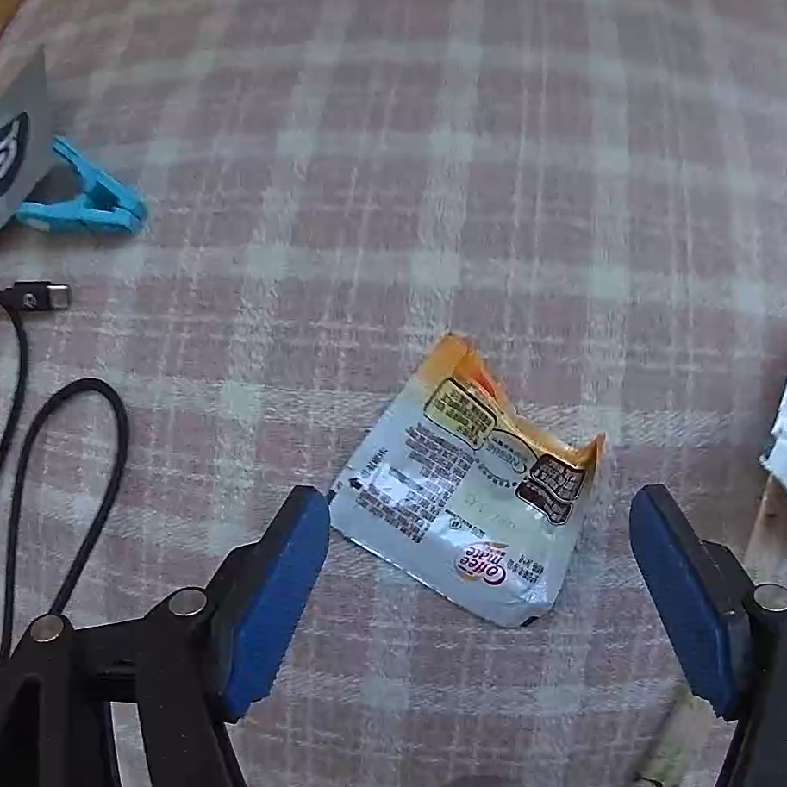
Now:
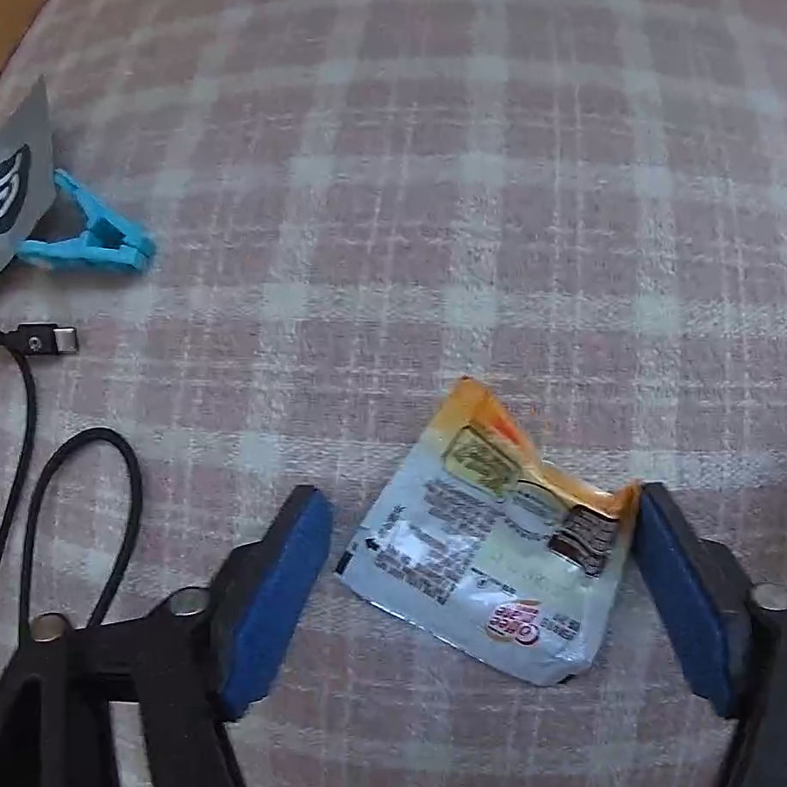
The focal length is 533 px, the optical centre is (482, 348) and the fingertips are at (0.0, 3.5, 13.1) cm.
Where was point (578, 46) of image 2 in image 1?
[551, 34]
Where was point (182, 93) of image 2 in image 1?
[176, 67]
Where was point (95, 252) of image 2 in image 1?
[91, 213]
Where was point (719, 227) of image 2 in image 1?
[670, 205]
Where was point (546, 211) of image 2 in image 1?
[510, 185]
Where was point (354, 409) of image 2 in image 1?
[327, 361]
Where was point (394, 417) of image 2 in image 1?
[362, 369]
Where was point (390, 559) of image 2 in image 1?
[371, 498]
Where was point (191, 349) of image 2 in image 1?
[178, 305]
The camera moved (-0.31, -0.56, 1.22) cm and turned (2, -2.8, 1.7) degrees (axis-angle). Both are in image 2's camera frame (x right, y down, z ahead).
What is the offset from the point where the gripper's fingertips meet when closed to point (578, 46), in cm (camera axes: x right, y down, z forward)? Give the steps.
Same point in image 1: (551, 34)
Lens distortion: too large to triangulate
Depth ≈ 15.6 cm
Right of the camera ≈ 3.2 cm
Down from the camera ≈ -10.1 cm
Offset = (right, down, depth) − fingertips = (3.2, -10.1, 15.6) − (0.0, 3.5, 13.1) = (3.2, -13.6, 2.5) cm
Between the fingers? no
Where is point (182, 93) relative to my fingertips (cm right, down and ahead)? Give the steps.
Same point in image 1: (176, 67)
Lens distortion: too large to triangulate
Depth ≈ 15.2 cm
Right of the camera ≈ -10.7 cm
Down from the camera ≈ -9.1 cm
Offset = (right, down, depth) − fingertips = (-10.7, -9.1, 15.2) − (0.0, 3.5, 13.1) = (-10.7, -12.6, 2.1) cm
Between the fingers? no
